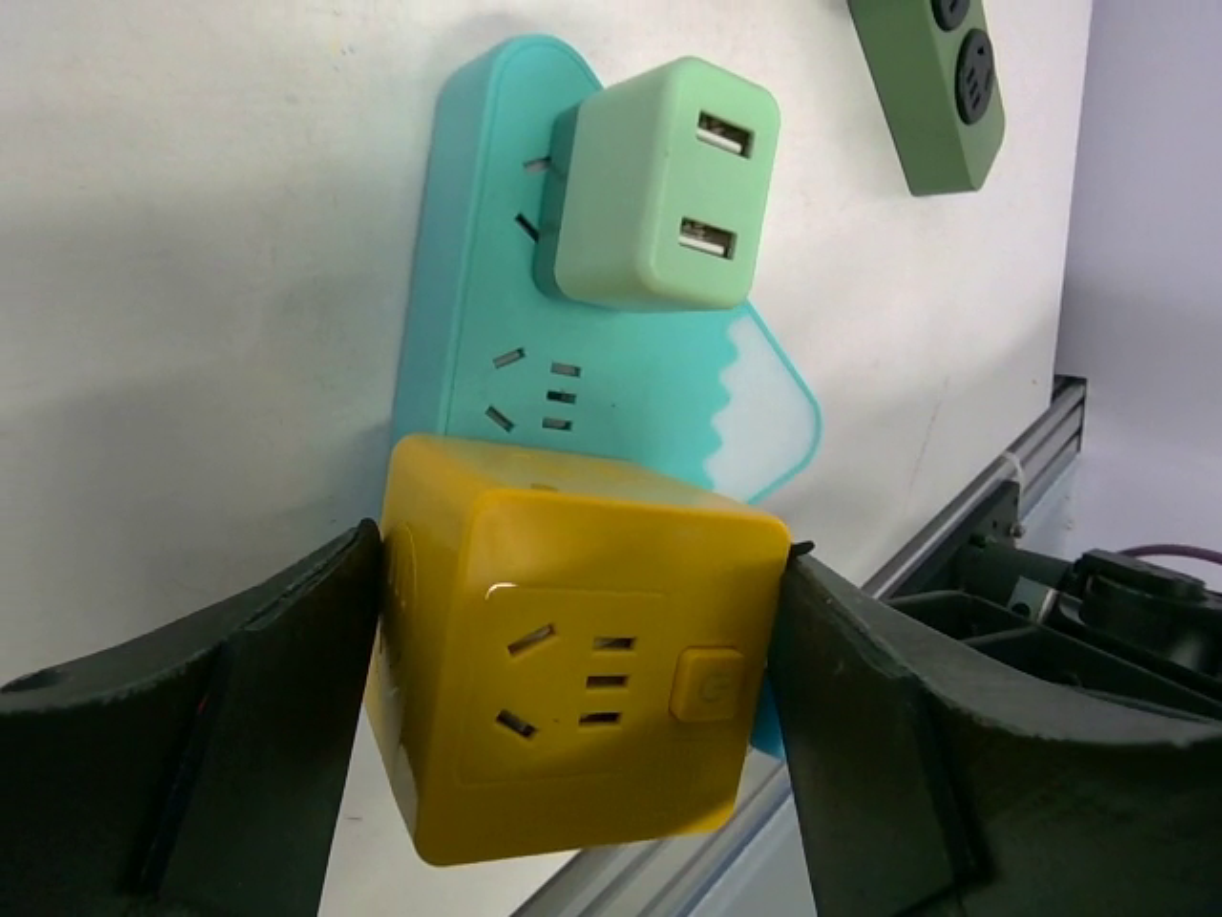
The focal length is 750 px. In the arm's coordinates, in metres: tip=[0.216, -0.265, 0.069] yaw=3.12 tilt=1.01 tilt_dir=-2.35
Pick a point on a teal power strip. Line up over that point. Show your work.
Teal power strip: at (694, 396)
Where the gripper would land: (578, 552)
Offset right in the picture ≈ 0.063 m
Offset up in the picture ≈ 0.023 m
Picture right, in the arm's axes = (cos(yaw), sin(yaw)) = (cos(3.12), sin(3.12)) = (-1.000, 0.022)
Picture up, in the arm's axes = (-sin(yaw), cos(yaw)) = (-0.022, -1.000)
Move = offset right · picture right + offset up · picture up = 0.063 · (-1.000, 0.022) + 0.023 · (-0.022, -1.000) = (-0.064, -0.022) m
New position = tip + move = (0.216, -0.265) + (-0.064, -0.022) = (0.152, -0.287) m
Length of the move = √((-0.064)² + (-0.022)²) = 0.068 m
Lined up before the move (within 0.02 m)? 0.068 ≥ 0.02, so no
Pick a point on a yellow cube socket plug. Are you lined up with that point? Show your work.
Yellow cube socket plug: at (566, 673)
Where the gripper would land: (578, 552)
Offset right in the picture ≈ -0.026 m
Offset up in the picture ≈ -0.008 m
Picture right, in the arm's axes = (cos(yaw), sin(yaw)) = (cos(3.12), sin(3.12)) = (-1.000, 0.022)
Picture up, in the arm's axes = (-sin(yaw), cos(yaw)) = (-0.022, -1.000)
Move = offset right · picture right + offset up · picture up = -0.026 · (-1.000, 0.022) + (-0.008) · (-0.022, -1.000) = (0.026, 0.007) m
New position = tip + move = (0.216, -0.265) + (0.026, 0.007) = (0.242, -0.258) m
Length of the move = √(0.026² + 0.007²) = 0.027 m
Lined up (within 0.02 m)? 0.027 ≥ 0.02, so no
